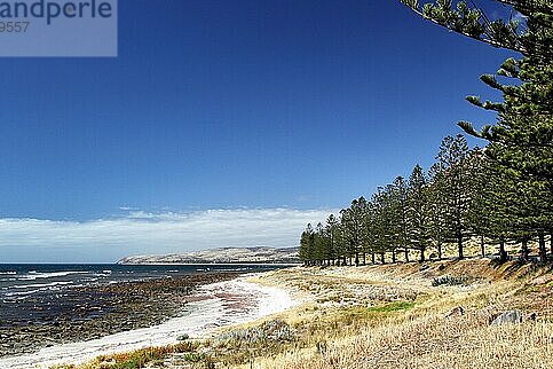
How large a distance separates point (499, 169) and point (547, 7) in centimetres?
1284

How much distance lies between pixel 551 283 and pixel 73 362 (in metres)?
17.3

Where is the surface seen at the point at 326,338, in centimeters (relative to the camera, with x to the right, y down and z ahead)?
(159, 487, 1558)

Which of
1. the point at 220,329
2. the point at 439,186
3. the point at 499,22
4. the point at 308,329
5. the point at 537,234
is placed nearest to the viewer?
the point at 499,22

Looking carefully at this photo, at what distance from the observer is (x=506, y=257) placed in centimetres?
3815

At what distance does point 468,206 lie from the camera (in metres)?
43.9

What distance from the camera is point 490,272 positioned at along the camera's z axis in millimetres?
35806

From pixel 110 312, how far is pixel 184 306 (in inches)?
205

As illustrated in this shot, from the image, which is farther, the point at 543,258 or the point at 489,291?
the point at 543,258

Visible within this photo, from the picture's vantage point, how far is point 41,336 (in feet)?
78.0

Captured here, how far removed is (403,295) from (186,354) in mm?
18256

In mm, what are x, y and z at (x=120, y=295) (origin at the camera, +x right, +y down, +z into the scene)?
(-15586, 11089, 50071)

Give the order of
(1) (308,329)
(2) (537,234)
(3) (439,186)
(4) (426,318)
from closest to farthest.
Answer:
1. (4) (426,318)
2. (1) (308,329)
3. (2) (537,234)
4. (3) (439,186)

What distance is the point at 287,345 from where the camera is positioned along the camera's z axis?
50.1ft

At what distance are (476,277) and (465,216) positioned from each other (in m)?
9.97

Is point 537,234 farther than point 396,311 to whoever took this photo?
Yes

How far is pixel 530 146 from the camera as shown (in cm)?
1254

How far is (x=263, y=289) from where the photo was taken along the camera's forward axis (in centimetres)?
5213

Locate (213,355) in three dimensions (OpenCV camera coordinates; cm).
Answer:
(-190, 519, 1500)

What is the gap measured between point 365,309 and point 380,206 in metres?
49.9

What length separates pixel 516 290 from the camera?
742 inches

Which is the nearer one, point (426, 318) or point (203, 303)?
point (426, 318)

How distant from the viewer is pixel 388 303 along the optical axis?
26.8 m
